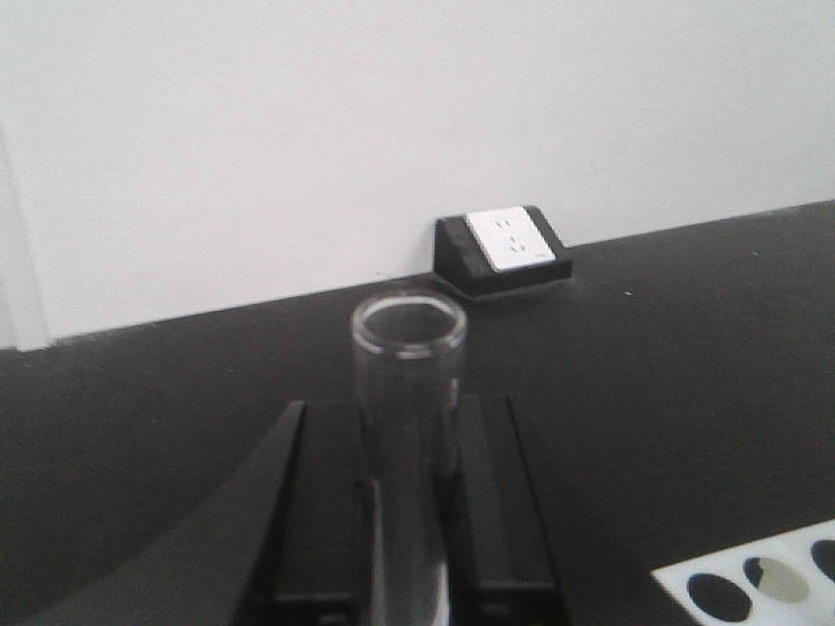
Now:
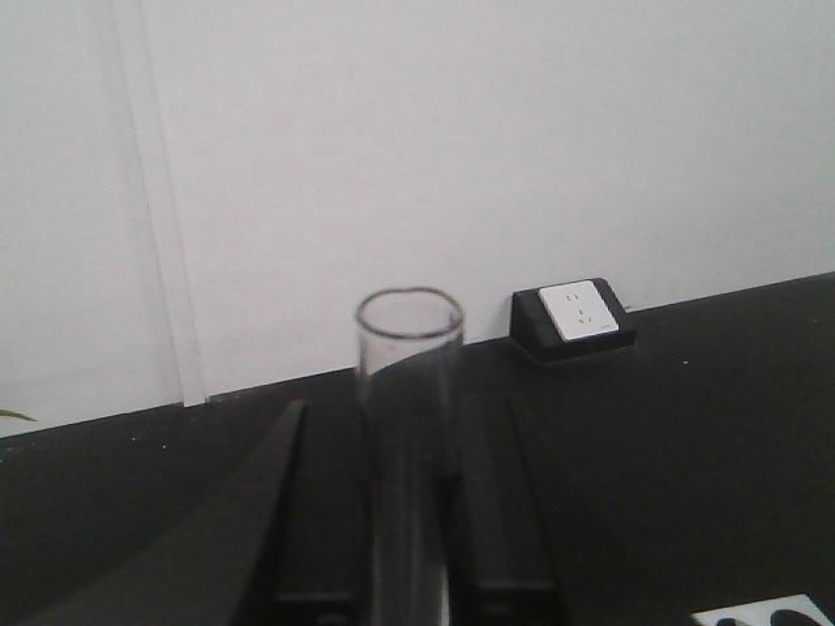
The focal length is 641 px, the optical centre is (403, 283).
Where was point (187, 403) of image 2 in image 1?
[23, 348]
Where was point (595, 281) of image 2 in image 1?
[527, 208]
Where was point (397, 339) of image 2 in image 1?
moved
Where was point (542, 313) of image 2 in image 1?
[469, 241]
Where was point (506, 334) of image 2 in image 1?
[430, 269]
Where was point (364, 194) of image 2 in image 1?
[254, 84]
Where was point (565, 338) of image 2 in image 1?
[496, 268]
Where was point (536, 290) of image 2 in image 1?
[463, 215]
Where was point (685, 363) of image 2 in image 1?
[628, 293]
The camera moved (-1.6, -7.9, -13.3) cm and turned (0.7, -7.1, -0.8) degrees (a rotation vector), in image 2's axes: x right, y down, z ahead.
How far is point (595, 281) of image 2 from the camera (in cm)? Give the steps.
Match in image 1: (527, 208)
Lens distortion: small
Without the rotation = (527, 208) rotated by (-0.7, 7.1, 0.8) degrees = (613, 216)
Parallax in y = 216 - 281 = -65 px
Pixels from centre = 216 - 283 = -67 px
Depth = (focal length * move down - pixels from centre * move ahead) / parallax = (641 * (-7.9) - (-67) * (-13.3)) / (-65) = (-5063.9 - 891.1) / (-65) = -5955 / (-65) = 91.6 cm
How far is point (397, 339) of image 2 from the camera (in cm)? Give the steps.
Match in image 1: it moved, so can't triangulate
Depth ≈ 9.9 cm
